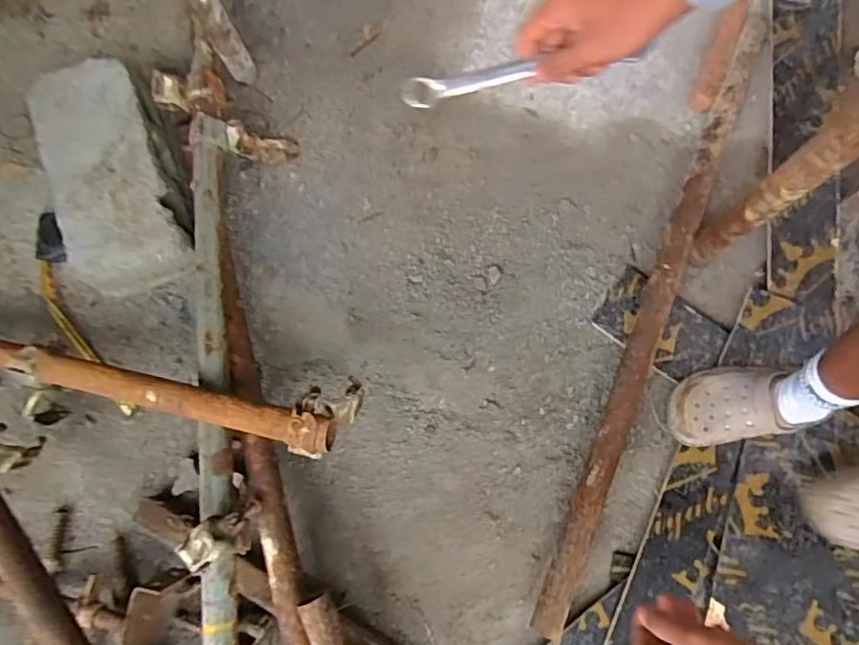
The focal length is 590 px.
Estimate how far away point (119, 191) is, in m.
0.984
